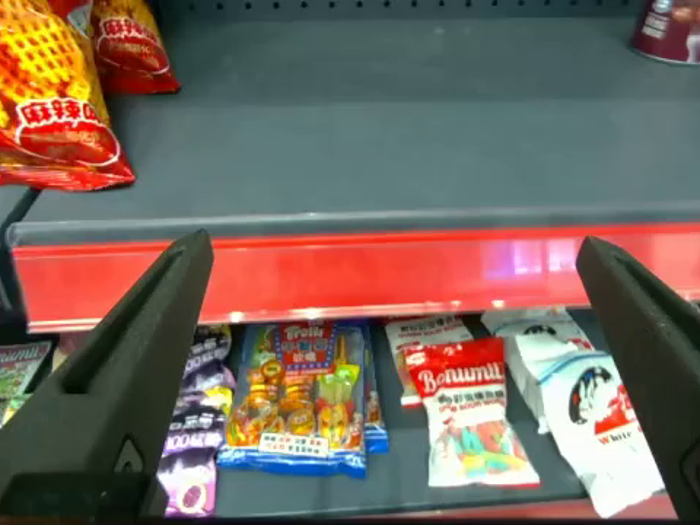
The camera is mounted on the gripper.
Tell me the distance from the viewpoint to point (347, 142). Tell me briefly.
In camera coordinates, point (347, 142) has a depth of 0.271 m.

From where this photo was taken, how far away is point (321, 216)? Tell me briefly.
Point (321, 216) lies at roughly 0.220 m from the camera.

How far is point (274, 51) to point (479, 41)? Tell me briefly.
Point (274, 51) and point (479, 41) are 0.162 m apart.

